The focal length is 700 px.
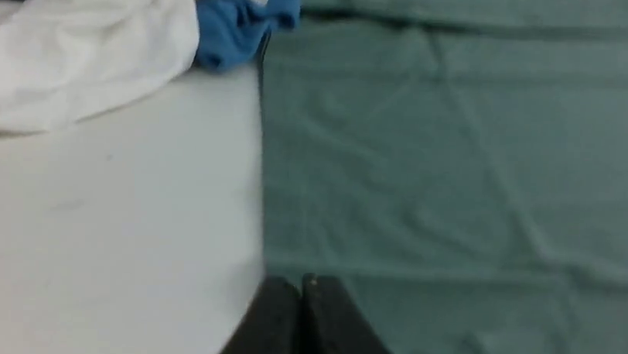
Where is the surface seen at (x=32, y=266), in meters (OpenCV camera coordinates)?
(-0.135, 0.043, 0.333)

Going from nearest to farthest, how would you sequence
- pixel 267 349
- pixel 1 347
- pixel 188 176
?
pixel 267 349, pixel 1 347, pixel 188 176

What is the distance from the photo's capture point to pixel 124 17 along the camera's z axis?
465 mm

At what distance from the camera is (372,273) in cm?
35.3

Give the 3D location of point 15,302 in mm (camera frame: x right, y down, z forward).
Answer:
(-135, 57, 314)

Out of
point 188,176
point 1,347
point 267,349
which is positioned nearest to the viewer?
point 267,349

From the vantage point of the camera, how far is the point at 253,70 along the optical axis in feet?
1.693

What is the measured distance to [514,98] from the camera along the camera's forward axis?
0.496 m

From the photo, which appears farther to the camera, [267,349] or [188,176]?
[188,176]

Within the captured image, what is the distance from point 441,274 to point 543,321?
51mm

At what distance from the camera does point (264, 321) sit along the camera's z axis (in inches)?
3.80

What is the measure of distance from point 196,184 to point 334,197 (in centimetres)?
8.0

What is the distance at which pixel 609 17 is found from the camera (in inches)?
23.82

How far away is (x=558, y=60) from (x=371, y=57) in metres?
0.144

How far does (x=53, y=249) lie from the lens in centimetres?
34.3

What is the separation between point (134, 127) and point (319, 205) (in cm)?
13.4

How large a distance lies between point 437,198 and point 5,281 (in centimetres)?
23.3

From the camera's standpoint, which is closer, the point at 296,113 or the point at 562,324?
the point at 562,324

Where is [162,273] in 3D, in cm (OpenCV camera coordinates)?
(-7.4, 4.7, 33.8)

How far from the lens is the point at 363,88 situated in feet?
1.640

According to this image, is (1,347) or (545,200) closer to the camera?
(1,347)

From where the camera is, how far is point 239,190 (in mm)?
397

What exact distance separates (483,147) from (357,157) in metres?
0.083
